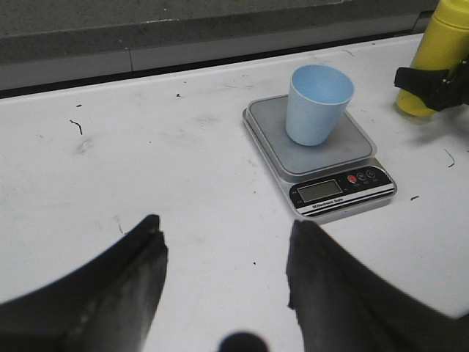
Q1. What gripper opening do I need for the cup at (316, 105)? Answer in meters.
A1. 0.068m

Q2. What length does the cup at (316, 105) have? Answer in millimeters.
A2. 102mm

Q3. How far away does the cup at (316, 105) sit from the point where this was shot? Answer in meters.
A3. 0.403m

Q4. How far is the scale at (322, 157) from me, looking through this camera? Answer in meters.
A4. 0.462m

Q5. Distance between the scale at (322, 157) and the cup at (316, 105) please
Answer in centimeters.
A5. 8.5cm

